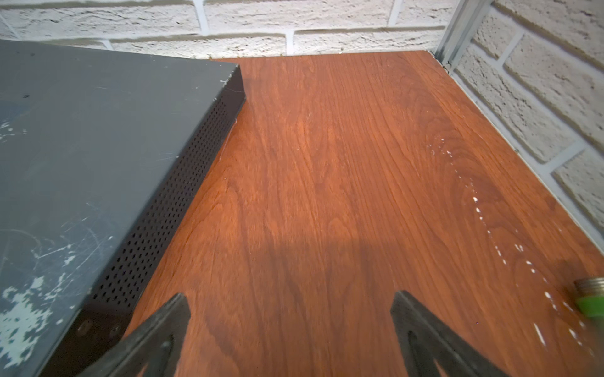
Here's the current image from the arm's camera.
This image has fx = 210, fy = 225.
Operator: I'm trying to figure out if the spot at pixel (341, 223) or the spot at pixel (343, 318) is closer to the camera. Which?
Robot: The spot at pixel (343, 318)
Operator: Between the grey box seen at (82, 146) and the spot at pixel (343, 20), which is at greater depth?
Robot: The spot at pixel (343, 20)
Operator: Judging from the image, how far is the spot at pixel (159, 339) from the grey box seen at (82, 146) (metres)?
Robot: 0.179 metres
Operator: What's the range from the camera to the spot at pixel (44, 133) (metres)?
Robot: 0.180 metres
Operator: distance camera the spot at pixel (154, 186)
I need it in metres.
Robot: 0.151 metres
Operator: From this vantage point, how far off is the spot at pixel (300, 69) (metres)?
Robot: 0.337 metres
Operator: How far into the scene is the spot at pixel (159, 339), counting from the camera (metres)?
Robot: 0.072 metres
